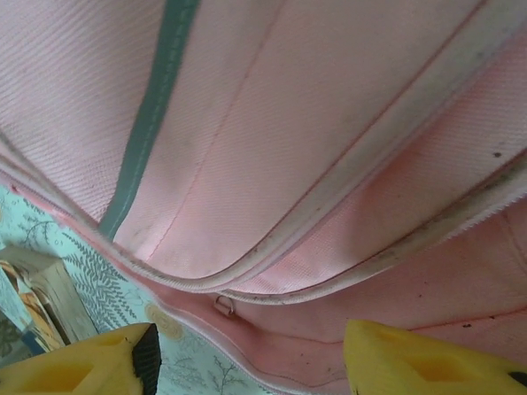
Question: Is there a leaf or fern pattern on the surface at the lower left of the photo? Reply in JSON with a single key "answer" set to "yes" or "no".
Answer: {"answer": "yes"}

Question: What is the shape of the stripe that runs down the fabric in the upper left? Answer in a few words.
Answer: A long, narrow strip

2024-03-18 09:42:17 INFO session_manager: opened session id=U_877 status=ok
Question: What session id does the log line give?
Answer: The session id is U_877.

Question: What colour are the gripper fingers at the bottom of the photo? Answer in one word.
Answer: Yellow

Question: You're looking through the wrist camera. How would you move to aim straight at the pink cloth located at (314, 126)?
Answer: Right by 0.02 m; up by 0.05 m

